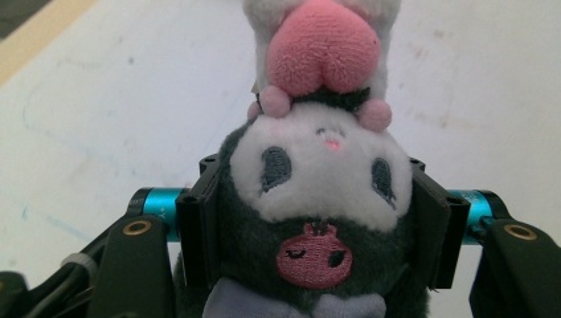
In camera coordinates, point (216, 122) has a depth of 22.7cm.
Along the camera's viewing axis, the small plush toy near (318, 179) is 6.0cm out.
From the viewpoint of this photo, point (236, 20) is 27.6cm away.
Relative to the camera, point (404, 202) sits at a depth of 6.7cm.
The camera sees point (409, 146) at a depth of 20.8cm.
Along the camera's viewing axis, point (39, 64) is 26.7cm out.
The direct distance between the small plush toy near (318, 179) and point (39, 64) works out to 32.6cm.
